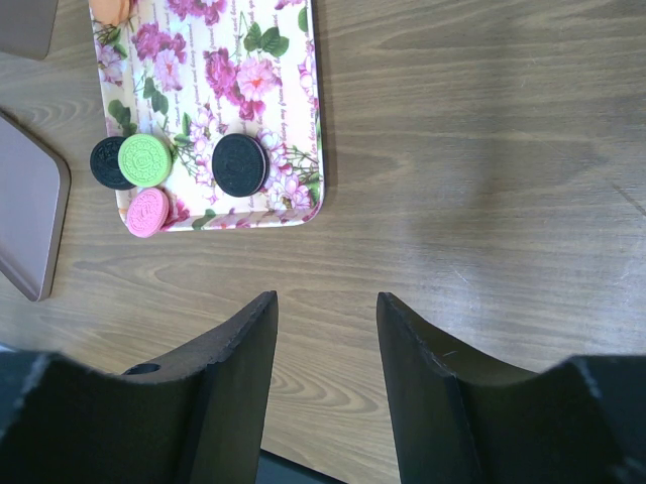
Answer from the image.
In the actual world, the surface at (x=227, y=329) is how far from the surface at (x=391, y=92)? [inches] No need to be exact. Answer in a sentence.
The actual distance between the surface at (x=227, y=329) and the surface at (x=391, y=92) is close to 8 inches.
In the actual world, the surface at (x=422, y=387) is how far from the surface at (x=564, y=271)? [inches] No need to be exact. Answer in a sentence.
The actual distance between the surface at (x=422, y=387) and the surface at (x=564, y=271) is close to 7 inches.
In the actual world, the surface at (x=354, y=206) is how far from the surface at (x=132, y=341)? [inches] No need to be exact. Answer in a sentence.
The actual distance between the surface at (x=354, y=206) and the surface at (x=132, y=341) is close to 11 inches.
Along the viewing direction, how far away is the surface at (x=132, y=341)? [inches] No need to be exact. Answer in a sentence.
The surface at (x=132, y=341) appears at a camera distance of 16 inches.
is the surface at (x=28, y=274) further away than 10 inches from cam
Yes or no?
Yes
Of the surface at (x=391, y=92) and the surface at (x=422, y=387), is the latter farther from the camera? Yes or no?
No
